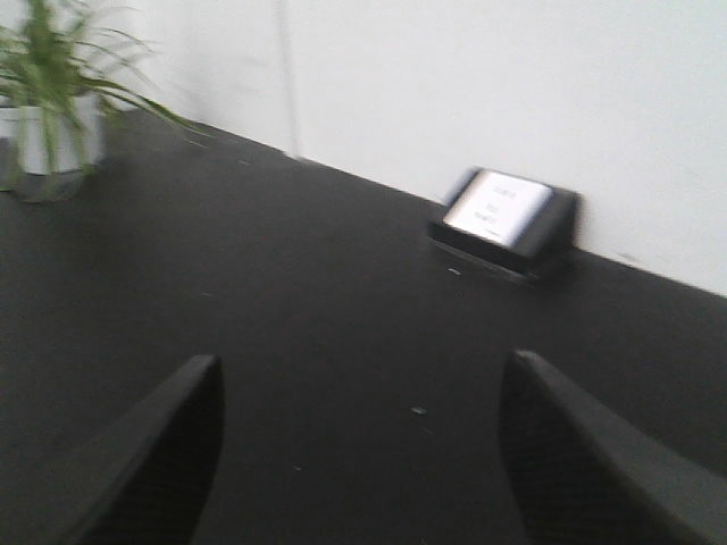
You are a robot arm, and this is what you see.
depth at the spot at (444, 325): 52.6 centimetres
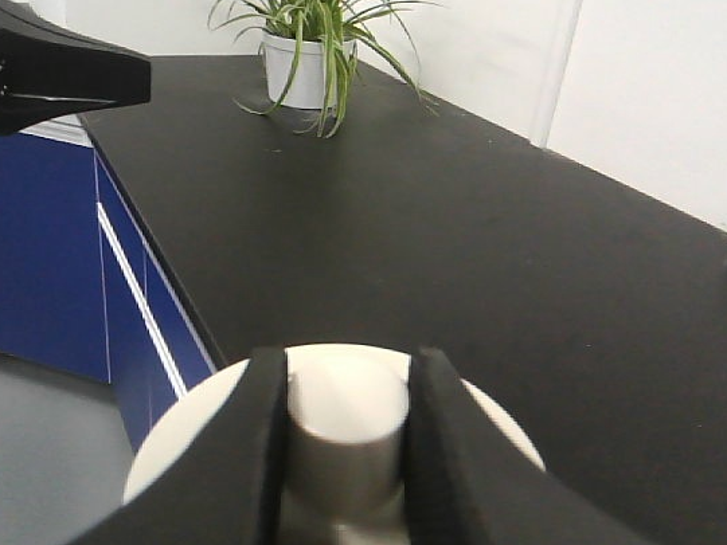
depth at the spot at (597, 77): 108.1 centimetres
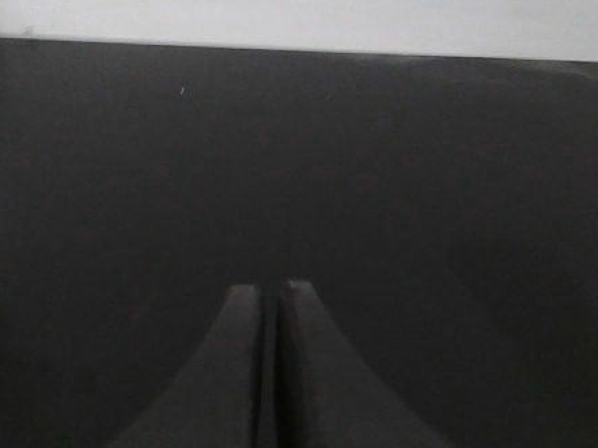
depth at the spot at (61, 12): 79.0 centimetres
